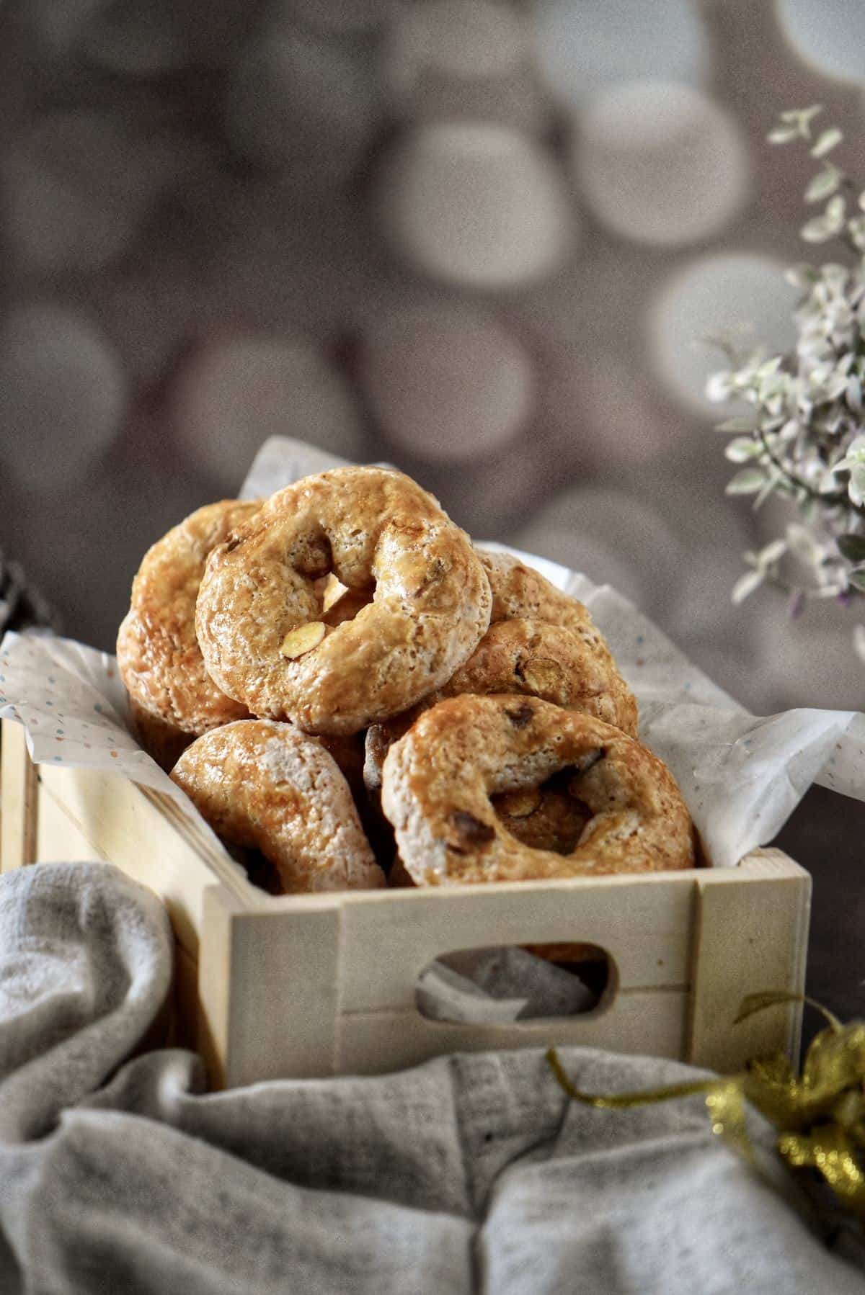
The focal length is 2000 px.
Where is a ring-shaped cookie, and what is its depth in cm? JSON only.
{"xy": [519, 760], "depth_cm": 52.0}
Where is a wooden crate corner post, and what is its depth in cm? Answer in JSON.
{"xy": [747, 959], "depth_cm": 50.2}
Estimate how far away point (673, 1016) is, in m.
0.50
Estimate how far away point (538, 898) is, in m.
0.48
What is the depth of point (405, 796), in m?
0.50
